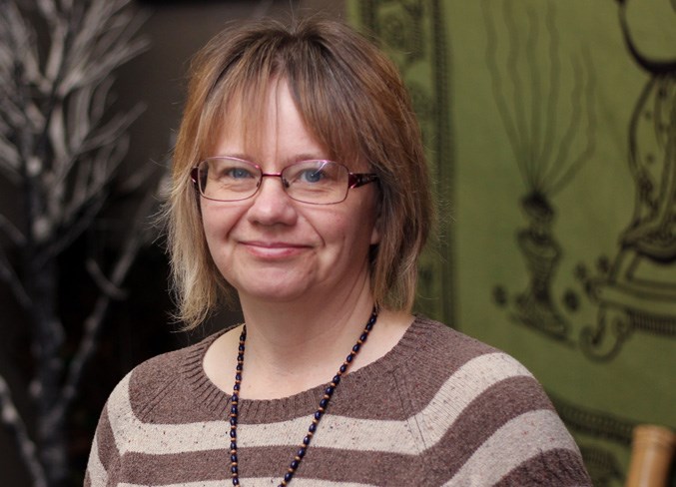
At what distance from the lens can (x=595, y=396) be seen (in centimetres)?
255

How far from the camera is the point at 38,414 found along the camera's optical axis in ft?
12.7

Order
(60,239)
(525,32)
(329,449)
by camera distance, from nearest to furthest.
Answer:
(329,449)
(525,32)
(60,239)

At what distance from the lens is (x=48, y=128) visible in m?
3.41

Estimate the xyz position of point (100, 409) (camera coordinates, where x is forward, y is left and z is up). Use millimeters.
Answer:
(4102, 892, -624)

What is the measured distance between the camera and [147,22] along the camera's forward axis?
3996mm

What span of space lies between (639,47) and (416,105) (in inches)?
32.7

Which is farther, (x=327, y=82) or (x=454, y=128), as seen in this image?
(x=454, y=128)

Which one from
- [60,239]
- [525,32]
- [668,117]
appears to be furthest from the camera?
[60,239]

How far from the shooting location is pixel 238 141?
1.50 m

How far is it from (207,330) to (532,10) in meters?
1.51

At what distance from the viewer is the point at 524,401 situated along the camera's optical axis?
56.0 inches

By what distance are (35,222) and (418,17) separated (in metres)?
1.38

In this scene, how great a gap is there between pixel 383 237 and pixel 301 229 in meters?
0.18

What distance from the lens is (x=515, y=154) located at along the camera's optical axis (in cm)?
277

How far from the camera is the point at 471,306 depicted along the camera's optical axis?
2939mm

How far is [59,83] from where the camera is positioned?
344cm

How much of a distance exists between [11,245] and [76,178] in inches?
14.1

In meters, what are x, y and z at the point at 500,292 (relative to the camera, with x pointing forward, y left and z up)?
(2.86, -0.43, -0.13)

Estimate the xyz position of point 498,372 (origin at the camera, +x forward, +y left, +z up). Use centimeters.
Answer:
(145, -21, -17)

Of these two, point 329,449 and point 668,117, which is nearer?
point 329,449

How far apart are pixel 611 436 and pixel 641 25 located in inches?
36.3

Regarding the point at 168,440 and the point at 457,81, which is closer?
the point at 168,440
